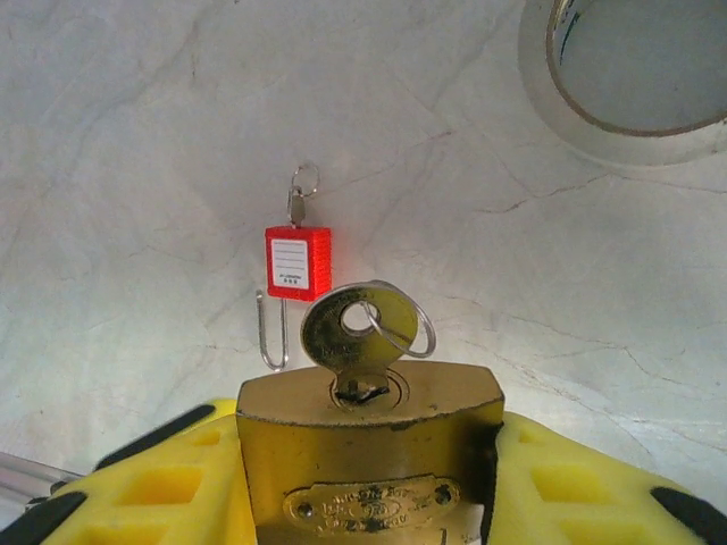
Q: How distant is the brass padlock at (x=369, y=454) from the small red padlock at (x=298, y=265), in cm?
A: 21.0
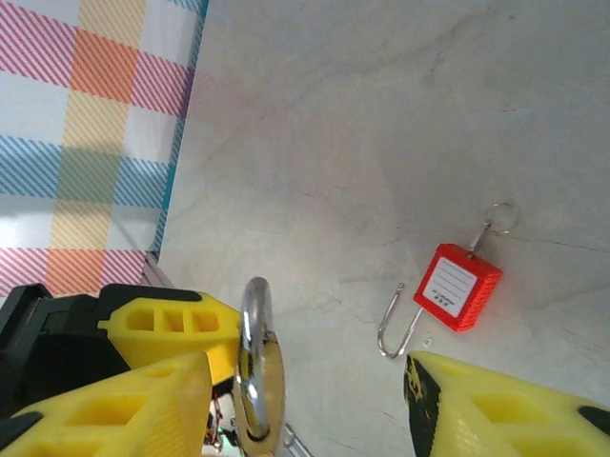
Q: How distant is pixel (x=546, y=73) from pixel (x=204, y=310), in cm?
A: 23.7
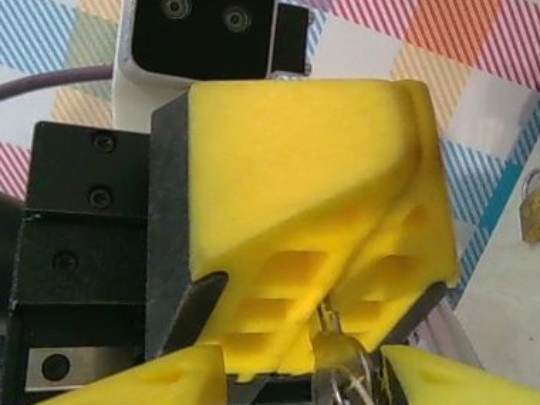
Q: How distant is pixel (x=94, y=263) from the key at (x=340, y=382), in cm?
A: 7.0
